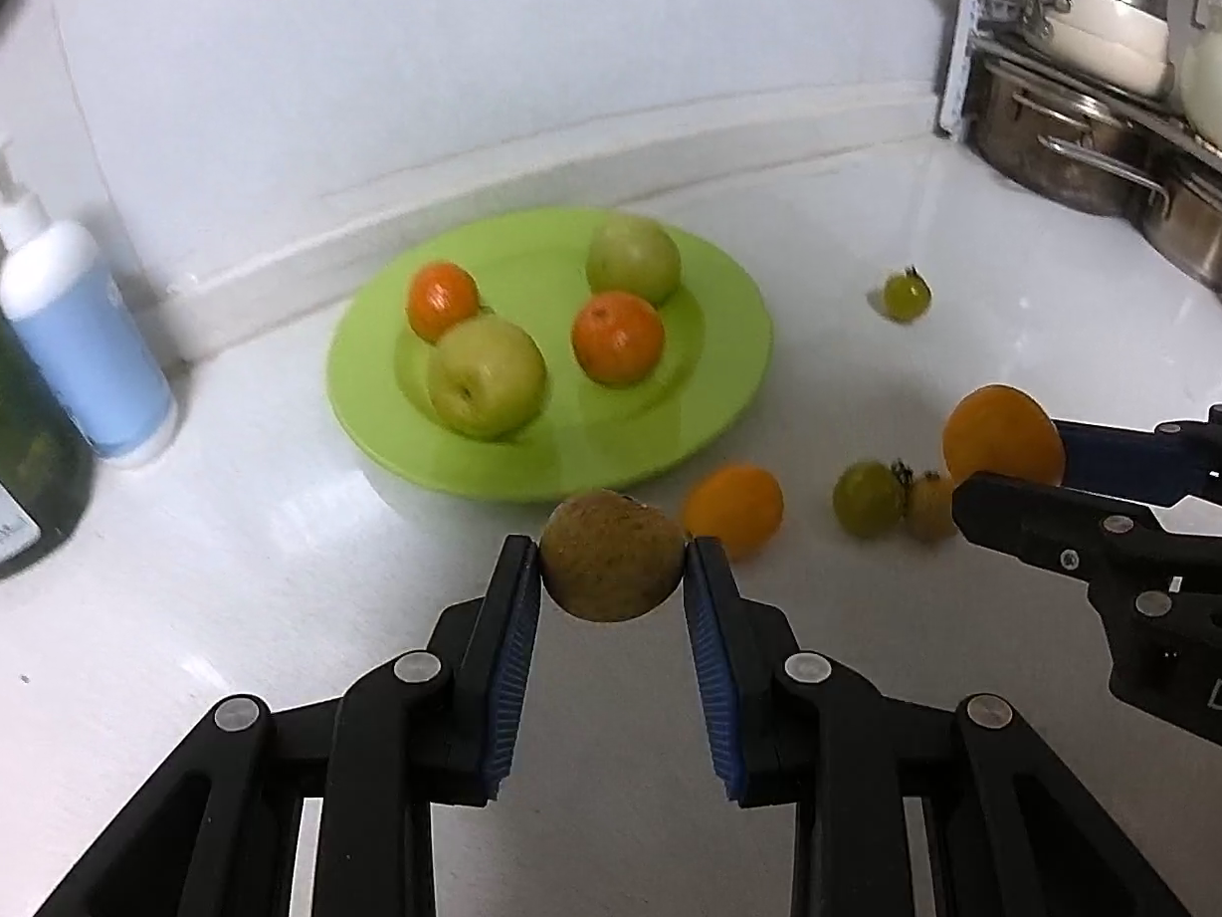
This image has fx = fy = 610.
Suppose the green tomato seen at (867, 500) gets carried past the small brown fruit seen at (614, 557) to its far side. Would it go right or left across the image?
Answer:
Left.
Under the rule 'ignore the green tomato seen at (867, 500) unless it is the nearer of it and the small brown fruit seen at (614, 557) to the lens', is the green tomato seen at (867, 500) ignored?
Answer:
Yes.
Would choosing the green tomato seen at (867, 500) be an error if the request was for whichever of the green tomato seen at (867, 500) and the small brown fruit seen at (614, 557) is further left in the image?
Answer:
Yes.
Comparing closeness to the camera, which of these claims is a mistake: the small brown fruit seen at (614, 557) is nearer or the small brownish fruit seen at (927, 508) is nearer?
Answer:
The small brownish fruit is nearer.
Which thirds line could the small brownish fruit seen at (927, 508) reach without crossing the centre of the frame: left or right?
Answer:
Right.
